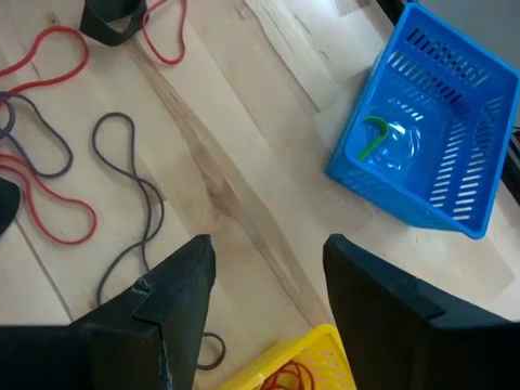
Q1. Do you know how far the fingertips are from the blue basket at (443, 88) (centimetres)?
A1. 28.4 cm

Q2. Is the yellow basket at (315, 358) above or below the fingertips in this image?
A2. Below

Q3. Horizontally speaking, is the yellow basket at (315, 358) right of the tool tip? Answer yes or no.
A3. Yes

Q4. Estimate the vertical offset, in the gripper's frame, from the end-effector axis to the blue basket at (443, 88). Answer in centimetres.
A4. 3.2 cm up

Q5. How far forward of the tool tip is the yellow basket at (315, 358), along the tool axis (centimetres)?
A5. 6.8 cm

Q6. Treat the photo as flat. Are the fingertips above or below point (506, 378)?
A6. Above

